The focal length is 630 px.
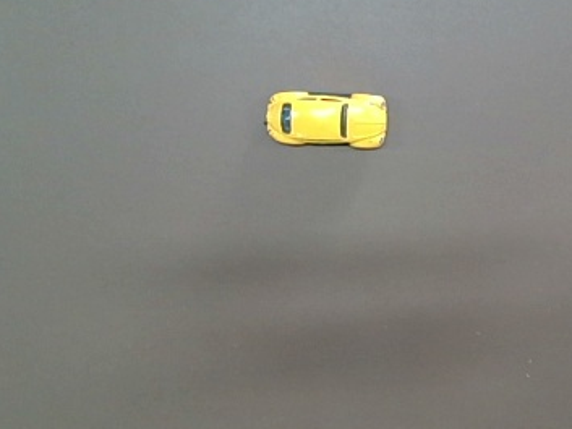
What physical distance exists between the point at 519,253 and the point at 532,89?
0.15 metres

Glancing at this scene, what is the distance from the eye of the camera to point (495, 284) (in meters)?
0.58

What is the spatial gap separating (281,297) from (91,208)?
0.19 meters

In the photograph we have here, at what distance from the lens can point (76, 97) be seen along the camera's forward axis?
1.948 ft

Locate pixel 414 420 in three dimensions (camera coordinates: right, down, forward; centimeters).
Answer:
(12.9, 20.7, 61.9)

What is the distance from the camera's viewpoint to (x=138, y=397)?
648 mm

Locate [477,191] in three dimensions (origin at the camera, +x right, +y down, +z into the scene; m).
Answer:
(0.178, -0.021, 0.566)

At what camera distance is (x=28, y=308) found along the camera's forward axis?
642mm

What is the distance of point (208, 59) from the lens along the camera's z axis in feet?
1.88

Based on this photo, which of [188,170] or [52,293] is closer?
[188,170]

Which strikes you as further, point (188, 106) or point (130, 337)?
point (130, 337)

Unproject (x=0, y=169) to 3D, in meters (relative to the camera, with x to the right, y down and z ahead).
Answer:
(-0.257, -0.041, 0.616)

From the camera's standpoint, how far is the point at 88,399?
65.4 cm

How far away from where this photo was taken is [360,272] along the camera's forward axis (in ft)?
1.96

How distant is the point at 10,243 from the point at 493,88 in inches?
18.54

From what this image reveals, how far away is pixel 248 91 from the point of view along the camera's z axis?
22.60 inches

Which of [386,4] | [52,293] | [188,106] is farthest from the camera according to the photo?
[52,293]

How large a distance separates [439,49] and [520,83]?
0.08 metres

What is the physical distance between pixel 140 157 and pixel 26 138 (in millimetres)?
103

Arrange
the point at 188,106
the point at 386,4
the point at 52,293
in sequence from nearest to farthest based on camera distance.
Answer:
the point at 386,4 → the point at 188,106 → the point at 52,293

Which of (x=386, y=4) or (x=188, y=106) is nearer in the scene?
(x=386, y=4)

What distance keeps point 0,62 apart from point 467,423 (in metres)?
0.55

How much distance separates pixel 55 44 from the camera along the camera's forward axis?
23.09 inches
